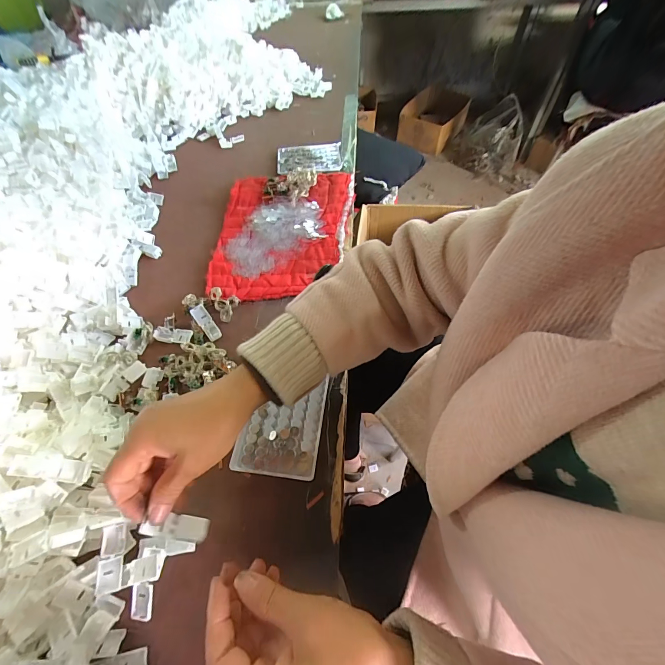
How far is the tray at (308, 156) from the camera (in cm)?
69.4
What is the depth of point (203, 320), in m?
0.467
